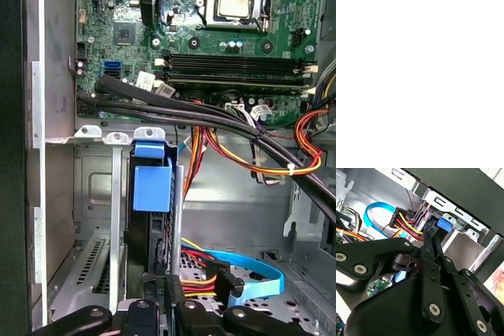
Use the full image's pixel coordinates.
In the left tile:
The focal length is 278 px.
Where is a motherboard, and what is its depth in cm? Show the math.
Location: (235, 42)
Endpoints: (77, 62), (314, 62)
Apparent size = 314 − 77 = 237 px
True size ≈ 23.6 cm
Depth = focal length × true size ÷ apparent size = 278 × 23.6 ÷ 237 = 27.7 cm
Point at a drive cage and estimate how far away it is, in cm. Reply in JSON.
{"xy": [113, 135], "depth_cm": 15.5}
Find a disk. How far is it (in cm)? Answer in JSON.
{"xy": [151, 230], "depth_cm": 16.6}
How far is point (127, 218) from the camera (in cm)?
16.6
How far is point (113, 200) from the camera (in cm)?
16.3
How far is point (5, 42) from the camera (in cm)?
13.4
